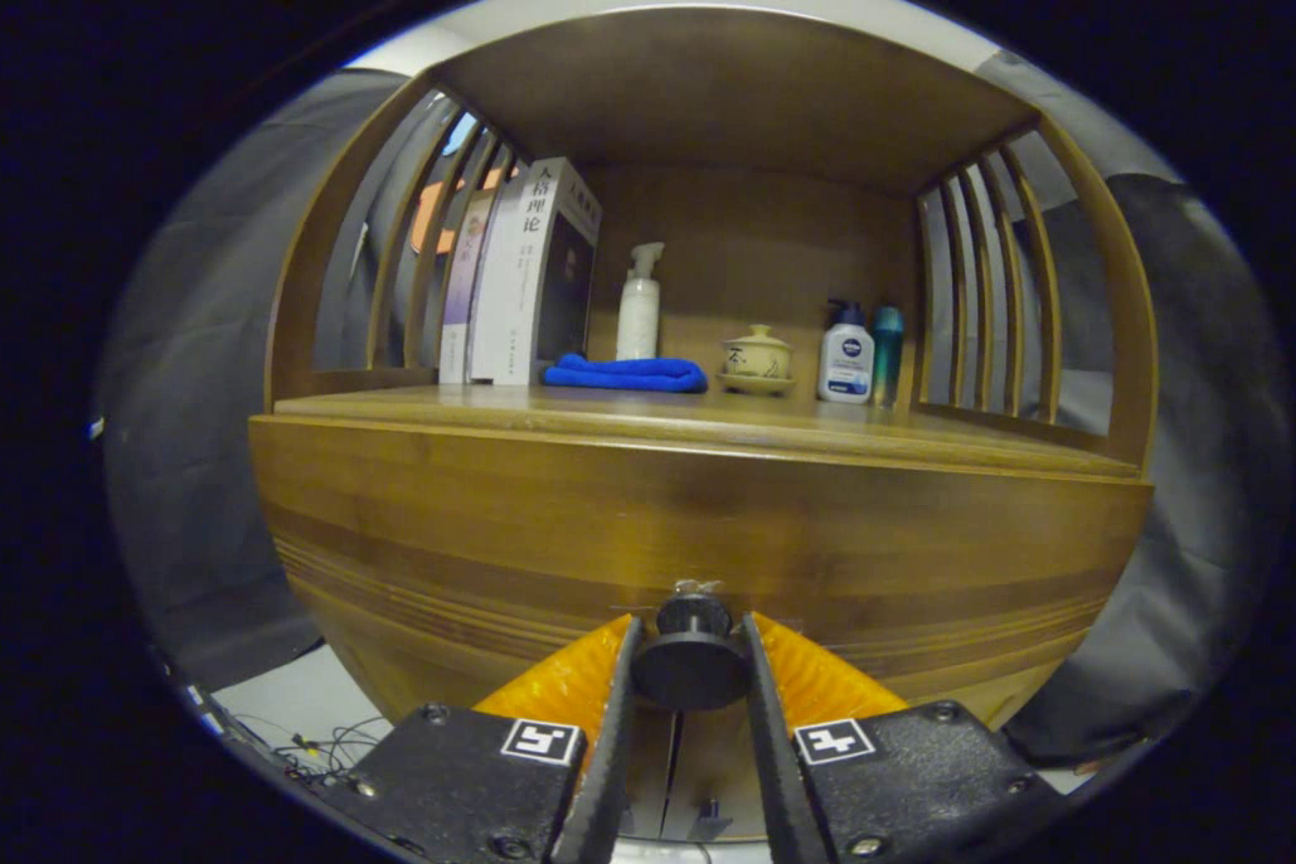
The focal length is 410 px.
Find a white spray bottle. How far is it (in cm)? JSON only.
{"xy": [639, 302], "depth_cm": 40.7}
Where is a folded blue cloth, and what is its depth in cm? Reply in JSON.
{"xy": [626, 373], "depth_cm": 33.2}
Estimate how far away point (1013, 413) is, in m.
0.26
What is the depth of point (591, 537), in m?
0.14
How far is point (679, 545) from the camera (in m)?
0.14
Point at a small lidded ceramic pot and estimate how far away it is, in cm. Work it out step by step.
Pixel: (757, 359)
Endpoints: (724, 358), (791, 362)
Span in the image = sqrt((791 - 724)^2 + (362 - 358)^2) = 67 px
Actual span ≈ 6.8 cm
Depth = focal length * actual span / span in the image = 410 * 6.8 / 67 = 41.6 cm
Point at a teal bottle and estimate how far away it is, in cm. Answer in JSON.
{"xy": [887, 353], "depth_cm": 43.0}
